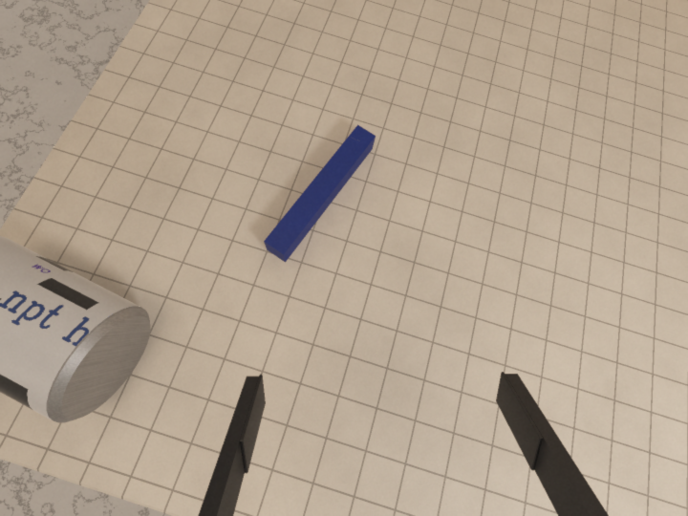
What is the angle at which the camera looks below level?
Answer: around 72°
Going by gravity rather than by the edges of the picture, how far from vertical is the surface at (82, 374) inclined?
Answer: around 0°
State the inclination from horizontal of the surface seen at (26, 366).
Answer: around 19°
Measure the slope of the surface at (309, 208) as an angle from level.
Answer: around 0°
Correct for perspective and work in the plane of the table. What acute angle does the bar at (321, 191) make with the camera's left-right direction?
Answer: around 56°
